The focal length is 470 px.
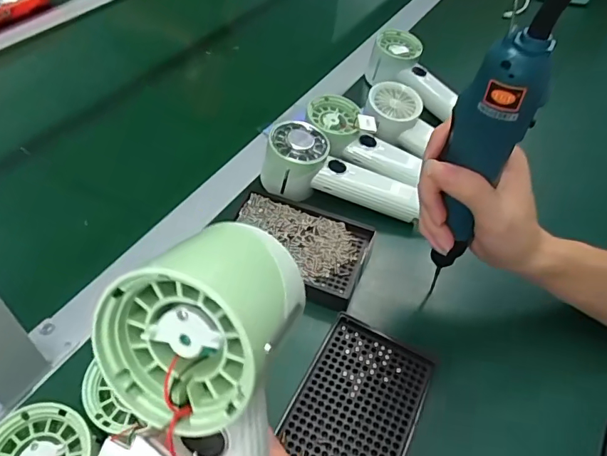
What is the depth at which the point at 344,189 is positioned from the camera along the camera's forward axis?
489mm

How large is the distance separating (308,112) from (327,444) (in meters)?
0.331

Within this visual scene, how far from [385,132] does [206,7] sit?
982mm

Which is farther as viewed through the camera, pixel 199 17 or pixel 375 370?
pixel 199 17

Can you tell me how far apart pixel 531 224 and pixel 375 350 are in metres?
0.157

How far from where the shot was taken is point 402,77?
0.617 m

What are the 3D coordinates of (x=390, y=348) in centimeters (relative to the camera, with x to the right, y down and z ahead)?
(7.2, 9.9, 39.1)

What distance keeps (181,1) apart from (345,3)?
0.615 meters

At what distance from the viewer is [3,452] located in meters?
0.290

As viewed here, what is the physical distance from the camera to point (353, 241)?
0.461 m

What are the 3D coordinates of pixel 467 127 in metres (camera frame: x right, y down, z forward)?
(0.108, -0.066, 0.306)

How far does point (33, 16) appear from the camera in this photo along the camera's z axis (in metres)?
0.749

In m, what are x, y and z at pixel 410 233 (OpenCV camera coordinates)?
(0.113, 0.005, 0.495)

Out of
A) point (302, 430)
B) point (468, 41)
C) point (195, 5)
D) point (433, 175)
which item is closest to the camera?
point (433, 175)

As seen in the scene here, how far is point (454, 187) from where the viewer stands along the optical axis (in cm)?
31.1

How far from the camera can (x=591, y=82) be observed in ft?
2.796

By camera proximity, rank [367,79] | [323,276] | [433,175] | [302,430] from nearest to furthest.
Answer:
[433,175] → [302,430] → [323,276] → [367,79]

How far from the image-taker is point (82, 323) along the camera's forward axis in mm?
404

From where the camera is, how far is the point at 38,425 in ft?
0.997

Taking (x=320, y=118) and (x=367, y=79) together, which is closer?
(x=320, y=118)

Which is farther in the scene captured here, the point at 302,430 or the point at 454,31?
the point at 454,31

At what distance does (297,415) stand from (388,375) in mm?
79

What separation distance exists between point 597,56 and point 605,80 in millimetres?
50
